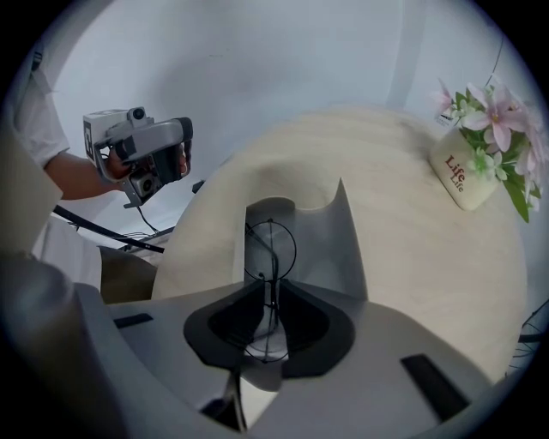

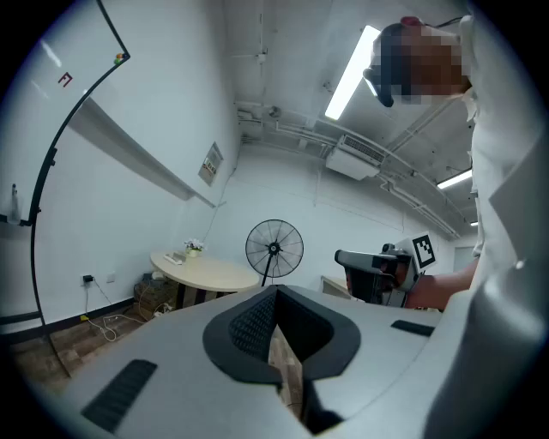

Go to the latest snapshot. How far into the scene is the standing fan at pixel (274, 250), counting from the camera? 173.1 cm
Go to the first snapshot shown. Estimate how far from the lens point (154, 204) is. 67.8 cm
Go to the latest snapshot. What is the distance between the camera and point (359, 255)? 19.1 cm
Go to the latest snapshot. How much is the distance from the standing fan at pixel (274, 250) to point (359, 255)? 158.9 cm
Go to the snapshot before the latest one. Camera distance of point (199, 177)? 62.1 cm
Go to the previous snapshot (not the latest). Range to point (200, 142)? 47.7 cm
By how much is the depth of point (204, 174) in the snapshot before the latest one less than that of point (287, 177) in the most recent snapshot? 197.7 cm
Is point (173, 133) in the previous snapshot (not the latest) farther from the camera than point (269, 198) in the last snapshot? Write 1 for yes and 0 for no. 0
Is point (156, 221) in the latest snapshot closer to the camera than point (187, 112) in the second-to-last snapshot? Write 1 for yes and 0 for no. 0
